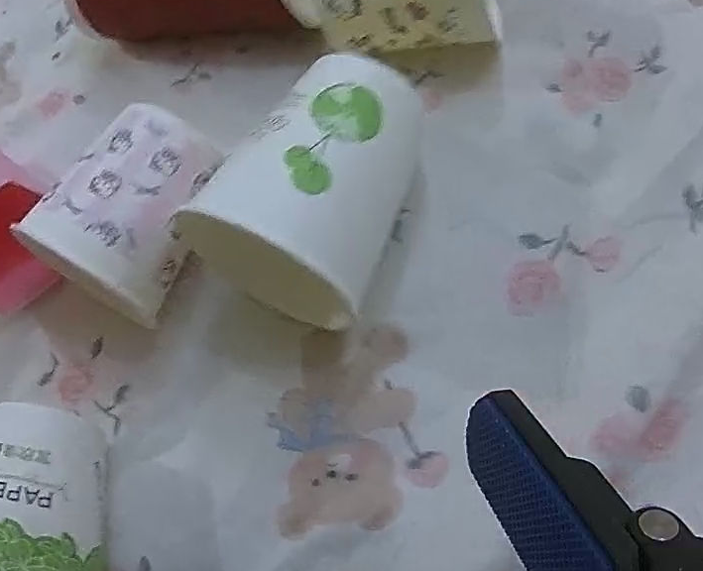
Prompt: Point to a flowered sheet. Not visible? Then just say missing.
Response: (688, 180)

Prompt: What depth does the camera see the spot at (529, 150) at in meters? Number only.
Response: 0.232

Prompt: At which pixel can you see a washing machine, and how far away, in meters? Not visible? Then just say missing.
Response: missing

